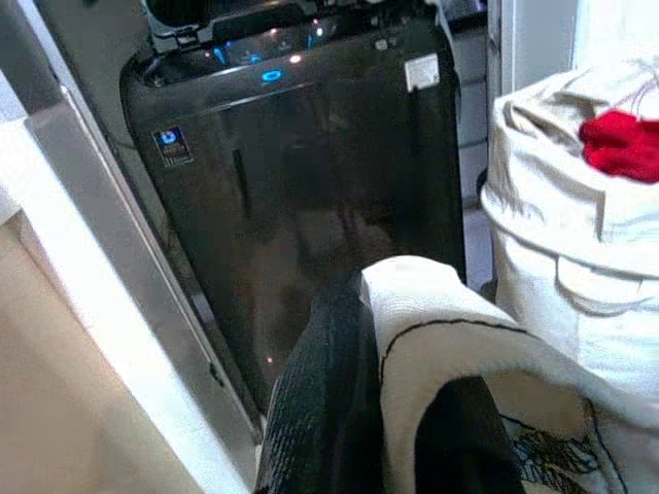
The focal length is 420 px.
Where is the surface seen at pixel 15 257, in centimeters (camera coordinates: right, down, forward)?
(-36.6, 1.0, 48.2)

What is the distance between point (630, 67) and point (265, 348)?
736 millimetres

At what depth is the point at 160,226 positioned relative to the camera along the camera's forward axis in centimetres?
68.8

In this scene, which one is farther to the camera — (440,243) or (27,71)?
(440,243)

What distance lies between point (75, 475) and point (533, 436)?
1.917ft

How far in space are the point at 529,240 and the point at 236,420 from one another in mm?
676

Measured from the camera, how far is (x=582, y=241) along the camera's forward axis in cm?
37.3

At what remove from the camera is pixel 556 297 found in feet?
1.331

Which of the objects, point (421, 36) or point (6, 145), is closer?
point (6, 145)

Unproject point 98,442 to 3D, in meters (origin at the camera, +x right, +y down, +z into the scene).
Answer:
(-0.304, 0.252, 0.542)

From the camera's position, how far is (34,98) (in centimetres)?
48.7

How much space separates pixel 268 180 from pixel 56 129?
0.293 metres

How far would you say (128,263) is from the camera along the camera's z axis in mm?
589

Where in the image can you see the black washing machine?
(310, 185)

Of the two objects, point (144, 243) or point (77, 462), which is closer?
point (77, 462)

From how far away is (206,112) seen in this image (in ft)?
2.030

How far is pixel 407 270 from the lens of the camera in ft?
0.306

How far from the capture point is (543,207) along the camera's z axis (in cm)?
39.7
